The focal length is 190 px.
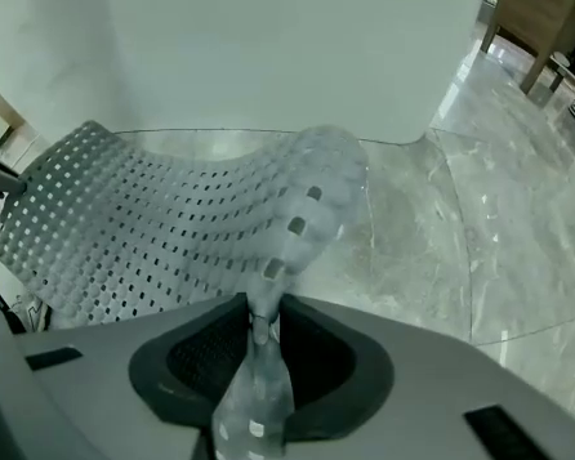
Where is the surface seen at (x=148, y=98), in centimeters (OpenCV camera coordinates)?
(-28.0, -26.2, 27.6)

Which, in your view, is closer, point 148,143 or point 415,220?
point 415,220

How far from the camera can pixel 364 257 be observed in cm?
25.9

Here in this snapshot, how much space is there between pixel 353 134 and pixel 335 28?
0.175m

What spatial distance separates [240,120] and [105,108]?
1.255 feet

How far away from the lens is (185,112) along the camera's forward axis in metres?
0.307

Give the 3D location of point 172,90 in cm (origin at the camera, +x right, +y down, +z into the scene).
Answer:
(-21.0, -25.3, 26.0)

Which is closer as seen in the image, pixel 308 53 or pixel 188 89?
pixel 308 53

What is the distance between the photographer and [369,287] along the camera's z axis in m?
0.247

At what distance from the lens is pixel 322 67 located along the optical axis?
0.208m

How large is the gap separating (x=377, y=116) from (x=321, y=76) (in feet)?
0.364

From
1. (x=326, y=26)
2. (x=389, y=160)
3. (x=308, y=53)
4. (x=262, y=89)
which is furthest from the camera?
(x=389, y=160)

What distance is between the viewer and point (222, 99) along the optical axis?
10.83 inches

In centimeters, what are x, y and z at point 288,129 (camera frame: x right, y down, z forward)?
(0.4, -18.1, 32.0)

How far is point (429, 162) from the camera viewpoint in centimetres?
30.2

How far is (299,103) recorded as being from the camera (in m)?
0.267

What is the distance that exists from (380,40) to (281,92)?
0.159 meters

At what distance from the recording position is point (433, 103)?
220 mm

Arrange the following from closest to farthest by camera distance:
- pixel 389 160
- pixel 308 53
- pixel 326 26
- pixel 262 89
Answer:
1. pixel 326 26
2. pixel 308 53
3. pixel 262 89
4. pixel 389 160

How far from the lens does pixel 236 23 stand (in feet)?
0.524

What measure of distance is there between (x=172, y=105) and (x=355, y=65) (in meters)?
0.339

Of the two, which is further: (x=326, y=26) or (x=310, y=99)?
(x=310, y=99)

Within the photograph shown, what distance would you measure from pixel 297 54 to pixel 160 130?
36.3 cm
